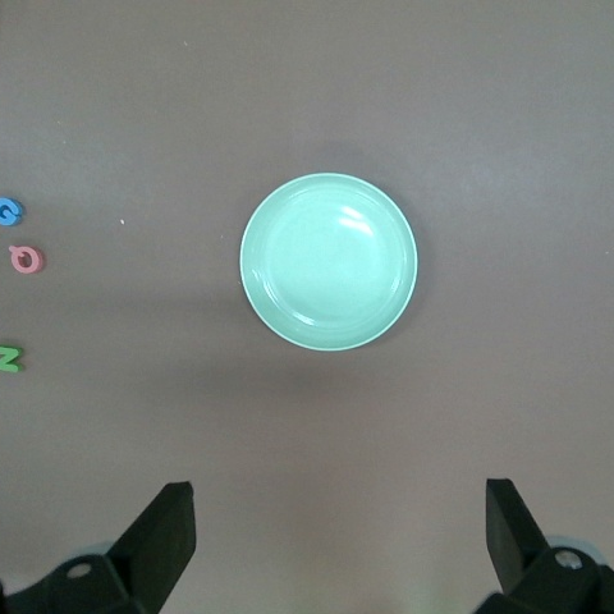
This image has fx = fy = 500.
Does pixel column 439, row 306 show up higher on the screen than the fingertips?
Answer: yes
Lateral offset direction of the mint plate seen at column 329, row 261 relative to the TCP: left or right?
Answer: left
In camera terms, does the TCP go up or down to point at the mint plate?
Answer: up
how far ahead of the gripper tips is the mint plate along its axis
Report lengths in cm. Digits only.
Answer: 41.9
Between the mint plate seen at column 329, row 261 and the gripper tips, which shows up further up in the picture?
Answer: the mint plate seen at column 329, row 261
